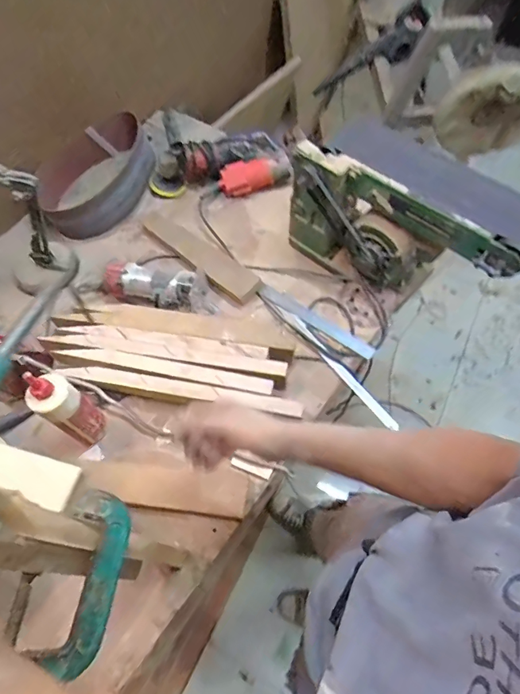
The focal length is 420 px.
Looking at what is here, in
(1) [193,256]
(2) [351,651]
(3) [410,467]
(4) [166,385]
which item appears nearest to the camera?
(2) [351,651]

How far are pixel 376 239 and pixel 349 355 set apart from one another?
225mm

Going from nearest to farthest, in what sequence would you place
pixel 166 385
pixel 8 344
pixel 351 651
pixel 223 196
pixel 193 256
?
1. pixel 8 344
2. pixel 351 651
3. pixel 166 385
4. pixel 193 256
5. pixel 223 196

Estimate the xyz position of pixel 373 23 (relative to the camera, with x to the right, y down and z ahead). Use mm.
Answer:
(361, -1023, 1337)

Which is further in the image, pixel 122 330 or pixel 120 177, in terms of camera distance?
pixel 120 177

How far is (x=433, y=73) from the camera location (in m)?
1.468

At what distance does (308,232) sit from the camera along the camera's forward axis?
2.942 feet

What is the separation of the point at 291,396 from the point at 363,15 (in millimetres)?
1362

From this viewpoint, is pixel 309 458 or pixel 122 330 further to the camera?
pixel 122 330

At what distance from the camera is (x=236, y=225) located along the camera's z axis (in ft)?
3.230

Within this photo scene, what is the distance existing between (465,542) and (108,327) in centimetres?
71.6

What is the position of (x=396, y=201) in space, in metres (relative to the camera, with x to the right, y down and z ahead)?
(0.225, -0.239, 0.693)

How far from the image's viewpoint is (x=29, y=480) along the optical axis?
0.265 m

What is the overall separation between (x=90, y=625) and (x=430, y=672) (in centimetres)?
32.3

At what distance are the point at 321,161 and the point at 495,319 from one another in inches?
46.68

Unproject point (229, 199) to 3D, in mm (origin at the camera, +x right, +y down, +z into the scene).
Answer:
(-75, -359, 1024)

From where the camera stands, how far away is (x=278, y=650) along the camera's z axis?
1.197 m

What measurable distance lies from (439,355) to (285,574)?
0.958 meters

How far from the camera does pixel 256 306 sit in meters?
0.900

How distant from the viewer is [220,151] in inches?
39.69

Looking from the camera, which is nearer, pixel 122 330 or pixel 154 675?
pixel 122 330

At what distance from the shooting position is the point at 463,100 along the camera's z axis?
45.78 inches

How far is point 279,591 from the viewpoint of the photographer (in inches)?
50.34
